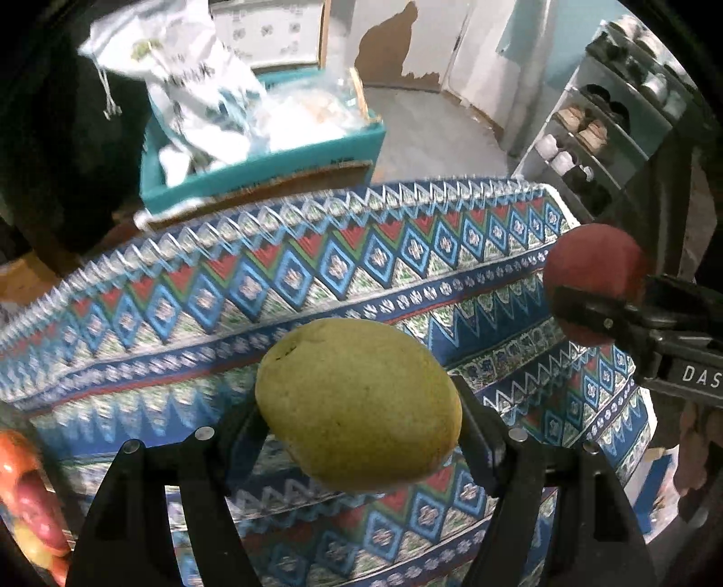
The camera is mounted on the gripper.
[request] From where this photo was taken, how far away is the spot at (x=359, y=448)? No need to be exact.
[reply] 65mm
[request] Distance between the yellow-green mango @ (x=359, y=404) and the patterned counter @ (x=316, y=271) please
No need to be exact.
[reply] 157mm
[request] Depth-wise, the patterned counter @ (x=316, y=271) or the yellow-green mango @ (x=359, y=404): which comes first?
[reply] the yellow-green mango
[request] which one is more distant the spot at (x=362, y=200) or the spot at (x=453, y=95)
[reply] the spot at (x=453, y=95)
[request] distance the spot at (x=422, y=159) and the spot at (x=453, y=95)
No need to be exact.
[reply] 869mm
[request] Range to the spot at (x=425, y=220)? No need to be exact.
[reply] 245mm
[request] Roughly how far is the spot at (x=362, y=200) from the spot at (x=425, y=220) in the actual scene? No need to be exact.
[reply] 63mm
